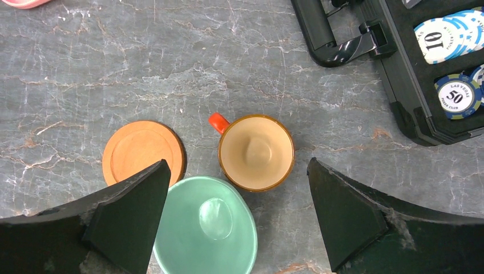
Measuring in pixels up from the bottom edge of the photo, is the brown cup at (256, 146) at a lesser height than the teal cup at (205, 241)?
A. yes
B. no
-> B.
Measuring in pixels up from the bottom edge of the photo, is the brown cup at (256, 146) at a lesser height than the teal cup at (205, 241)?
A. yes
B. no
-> B.
